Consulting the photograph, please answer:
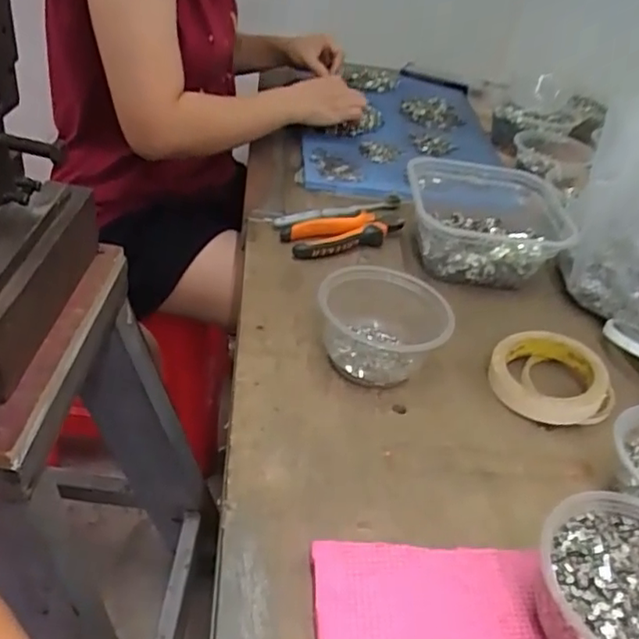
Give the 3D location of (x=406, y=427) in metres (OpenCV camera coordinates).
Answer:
(0.071, 0.088, 0.504)

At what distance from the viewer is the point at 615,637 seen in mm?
330

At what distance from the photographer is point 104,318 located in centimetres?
66.3

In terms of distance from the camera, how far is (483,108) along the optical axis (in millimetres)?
1178

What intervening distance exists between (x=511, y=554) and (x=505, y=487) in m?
0.067

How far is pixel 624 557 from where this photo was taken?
1.204 feet

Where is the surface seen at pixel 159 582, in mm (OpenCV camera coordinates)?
(-281, 462, 1093)

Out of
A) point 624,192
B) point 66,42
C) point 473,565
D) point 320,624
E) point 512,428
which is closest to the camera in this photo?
point 320,624

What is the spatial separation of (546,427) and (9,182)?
49.3 centimetres

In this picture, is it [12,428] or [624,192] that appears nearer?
[12,428]

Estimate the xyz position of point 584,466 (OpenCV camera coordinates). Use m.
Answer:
(0.211, 0.117, 0.495)

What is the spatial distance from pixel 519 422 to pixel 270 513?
236 mm

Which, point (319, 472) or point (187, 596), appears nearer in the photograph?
point (319, 472)

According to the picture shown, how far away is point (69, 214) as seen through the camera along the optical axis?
0.639 m

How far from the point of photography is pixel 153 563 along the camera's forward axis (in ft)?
3.664

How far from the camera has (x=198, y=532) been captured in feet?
3.346

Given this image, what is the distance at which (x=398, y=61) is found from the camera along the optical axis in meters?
1.129

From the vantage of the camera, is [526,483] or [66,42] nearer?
[526,483]

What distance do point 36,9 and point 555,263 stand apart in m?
0.728

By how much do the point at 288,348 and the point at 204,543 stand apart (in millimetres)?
602

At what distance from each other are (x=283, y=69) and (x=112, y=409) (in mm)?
626

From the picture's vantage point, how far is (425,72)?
3.966 ft

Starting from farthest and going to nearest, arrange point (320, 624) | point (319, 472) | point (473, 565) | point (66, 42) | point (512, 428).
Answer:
point (66, 42), point (512, 428), point (319, 472), point (473, 565), point (320, 624)
